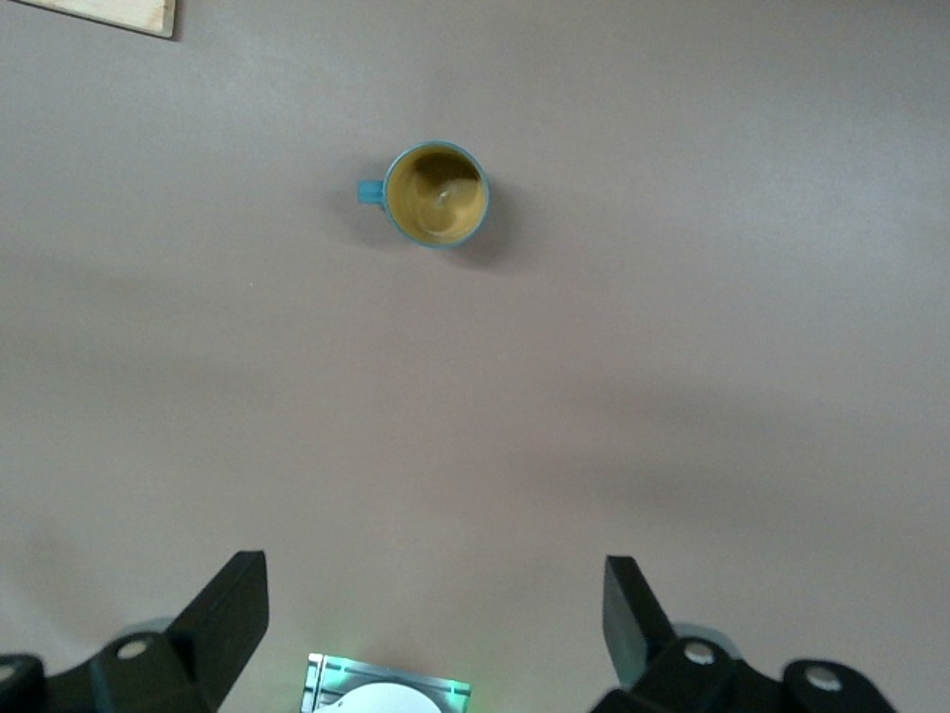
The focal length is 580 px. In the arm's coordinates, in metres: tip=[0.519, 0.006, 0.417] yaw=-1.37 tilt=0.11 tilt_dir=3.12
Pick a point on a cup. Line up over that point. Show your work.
Cup: pixel (434, 193)
Spot straight below the gripper: (473, 325)
Offset right in the image: about -0.034 m
Offset up in the image: about 0.124 m
Image right, in the arm's axes = (cos(yaw), sin(yaw)) = (cos(-1.37), sin(-1.37)) = (0.199, -0.980)
Image up, in the arm's axes = (-sin(yaw), cos(yaw)) = (0.980, 0.199)
Move = offset right * image right + offset up * image up = -0.034 * (0.199, -0.980) + 0.124 * (0.980, 0.199) = (0.115, 0.058) m
New position = tip + move = (0.519, 0.006) + (0.115, 0.058) = (0.634, 0.064) m
Length of the move = sqrt(0.115^2 + 0.058^2) = 0.129 m
Already lined up (within 0.02 m)? 0.129 >= 0.02, so no
